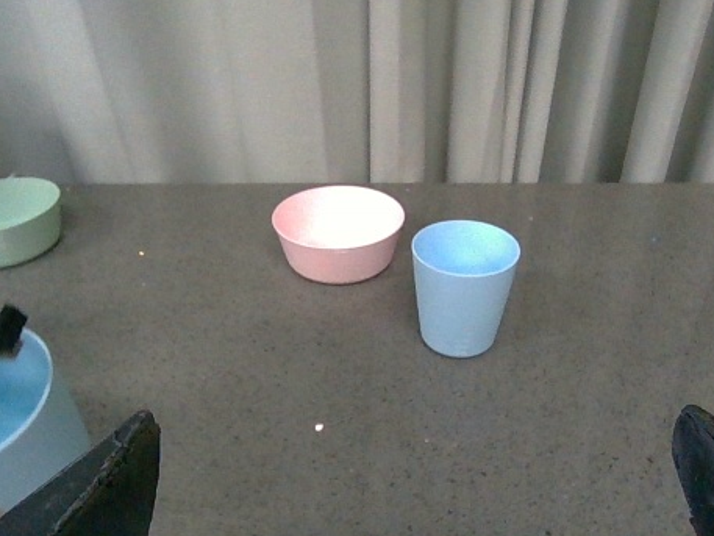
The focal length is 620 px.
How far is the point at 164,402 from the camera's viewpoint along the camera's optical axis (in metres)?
0.430

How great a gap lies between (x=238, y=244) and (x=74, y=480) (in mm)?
542

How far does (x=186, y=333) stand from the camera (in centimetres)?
49.5

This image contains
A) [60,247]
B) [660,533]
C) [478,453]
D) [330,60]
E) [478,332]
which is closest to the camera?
[660,533]

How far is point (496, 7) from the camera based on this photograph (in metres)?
0.609

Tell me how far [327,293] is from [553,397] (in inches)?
8.21

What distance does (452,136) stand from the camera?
712mm

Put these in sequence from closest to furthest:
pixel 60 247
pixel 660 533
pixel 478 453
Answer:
1. pixel 660 533
2. pixel 478 453
3. pixel 60 247

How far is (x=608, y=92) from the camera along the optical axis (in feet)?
2.255

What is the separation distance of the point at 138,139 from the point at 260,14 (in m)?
0.203

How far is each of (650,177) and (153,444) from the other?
0.742 meters

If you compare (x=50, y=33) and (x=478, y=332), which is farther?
(x=50, y=33)

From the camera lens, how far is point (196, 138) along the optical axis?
0.737 metres

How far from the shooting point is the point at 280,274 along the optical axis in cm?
56.7

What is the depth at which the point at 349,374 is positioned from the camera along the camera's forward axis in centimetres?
45.1

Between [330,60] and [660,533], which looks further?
[330,60]

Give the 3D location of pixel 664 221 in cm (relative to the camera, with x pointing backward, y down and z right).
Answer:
(-64.3, -4.9, 32.1)

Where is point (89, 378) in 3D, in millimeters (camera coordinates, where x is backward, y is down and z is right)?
(-450, 81, -194)

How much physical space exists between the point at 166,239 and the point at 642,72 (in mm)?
547

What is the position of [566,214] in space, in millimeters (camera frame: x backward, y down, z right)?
(-660, -56, 223)

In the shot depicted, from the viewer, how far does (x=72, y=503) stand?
75mm

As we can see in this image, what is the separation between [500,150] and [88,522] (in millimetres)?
684

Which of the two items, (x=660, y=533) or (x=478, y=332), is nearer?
(x=660, y=533)
